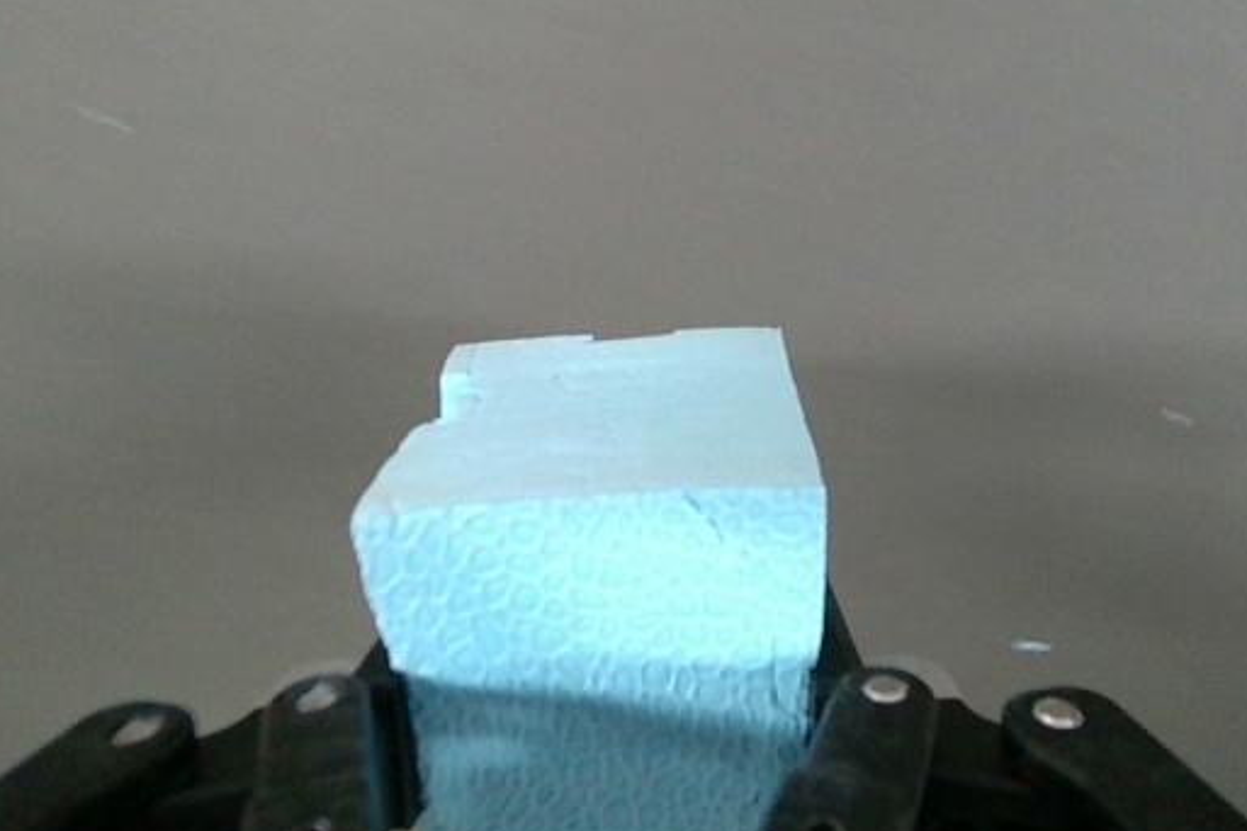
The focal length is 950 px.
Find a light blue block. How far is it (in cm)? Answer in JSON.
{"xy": [591, 550], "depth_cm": 11.7}
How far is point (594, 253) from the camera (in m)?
0.354
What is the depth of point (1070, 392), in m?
0.354
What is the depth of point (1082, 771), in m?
0.097
